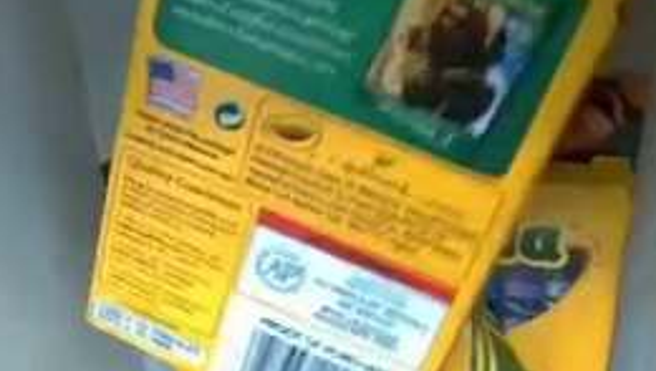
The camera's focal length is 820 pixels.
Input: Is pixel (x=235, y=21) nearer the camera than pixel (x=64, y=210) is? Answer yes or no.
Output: Yes
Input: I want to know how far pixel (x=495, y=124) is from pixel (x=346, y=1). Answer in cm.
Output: distance from pixel (x=495, y=124) to pixel (x=346, y=1) is roughly 3.3 centimeters
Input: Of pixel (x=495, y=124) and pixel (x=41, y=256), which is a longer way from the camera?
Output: Between pixel (x=495, y=124) and pixel (x=41, y=256), the object deeper in the scene is pixel (x=41, y=256).
